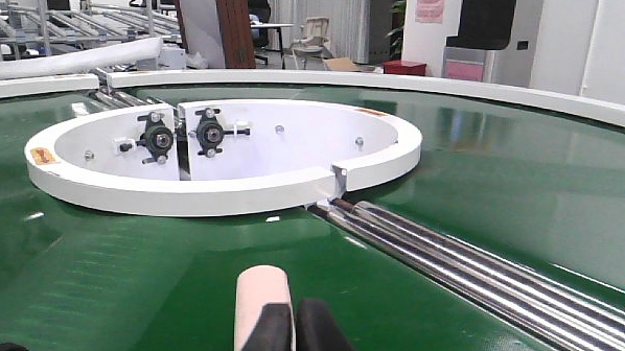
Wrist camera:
I need to move sideways to line up with the green conveyor at column 119, row 300, and the move is 149 millimetres to the left.
The gripper's remaining advance to be level with the green conveyor at column 119, row 300 is 300 millimetres.
